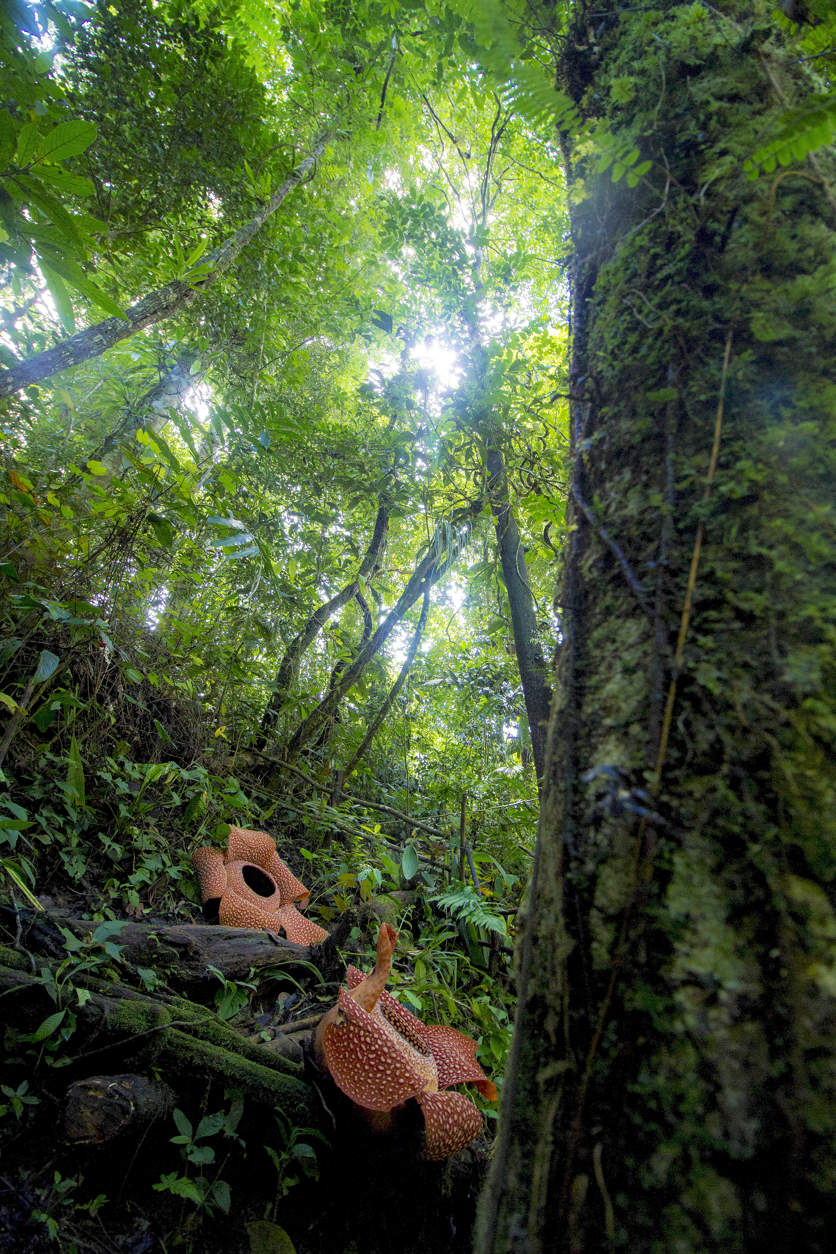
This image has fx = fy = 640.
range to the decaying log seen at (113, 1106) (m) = 1.65
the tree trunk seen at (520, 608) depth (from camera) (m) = 4.55
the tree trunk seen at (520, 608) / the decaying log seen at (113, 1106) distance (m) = 3.56
